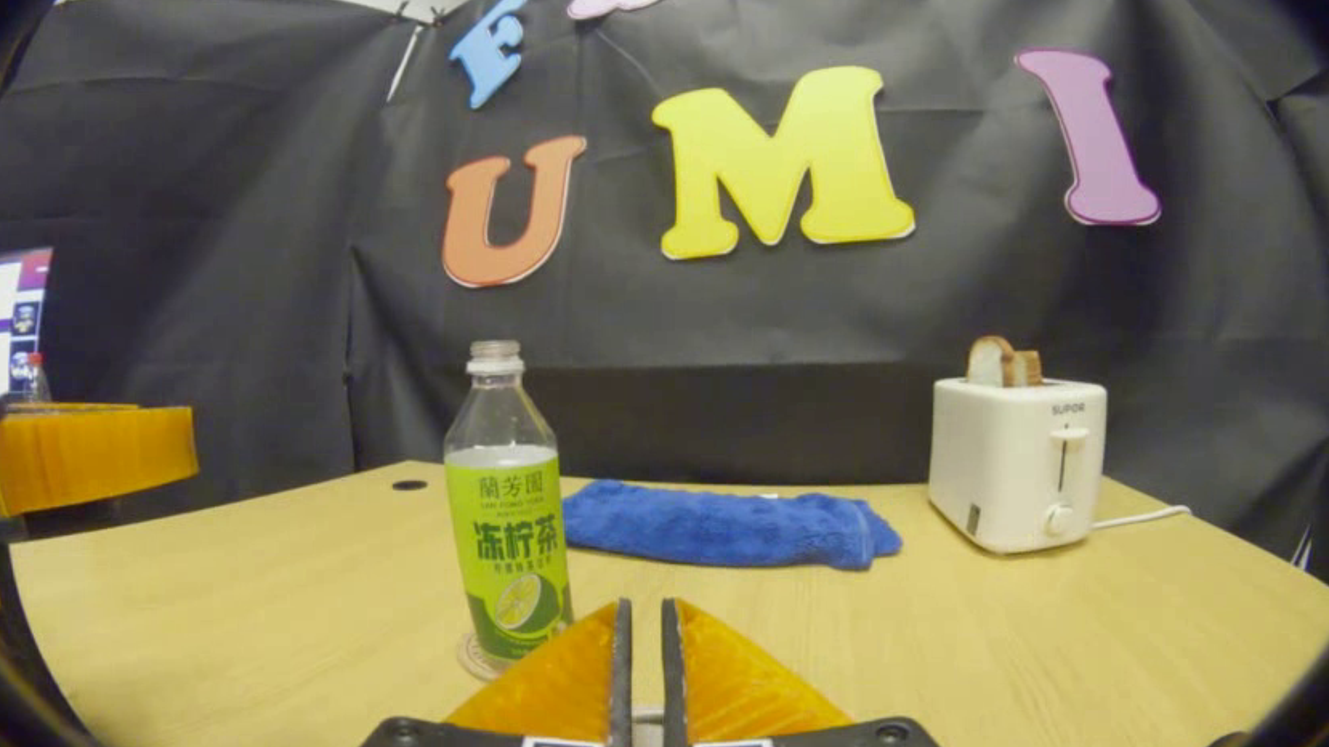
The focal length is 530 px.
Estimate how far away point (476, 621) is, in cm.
27.8
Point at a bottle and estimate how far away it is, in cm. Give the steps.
Pixel: (502, 441)
Edge pixels: (451, 505), (560, 495)
Size in pixels = √((560 - 451)² + (505 - 495)²) = 109 px
True size ≈ 5.8 cm
Depth = focal length × true size / size in pixels = 530 × 5.8 / 109 = 28.2 cm
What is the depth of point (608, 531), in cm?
54.1
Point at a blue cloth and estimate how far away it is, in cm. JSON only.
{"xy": [723, 529], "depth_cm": 51.4}
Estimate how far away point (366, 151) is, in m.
0.951
